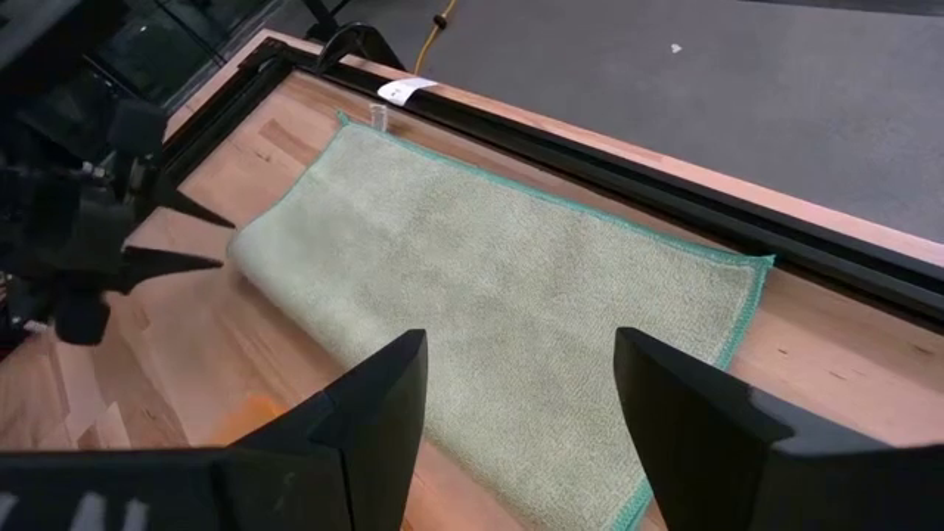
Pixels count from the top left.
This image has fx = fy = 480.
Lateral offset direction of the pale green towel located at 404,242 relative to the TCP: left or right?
Left

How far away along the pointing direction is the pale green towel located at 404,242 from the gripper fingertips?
26.5 cm

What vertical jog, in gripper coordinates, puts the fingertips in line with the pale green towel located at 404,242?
Down by 5.8 cm

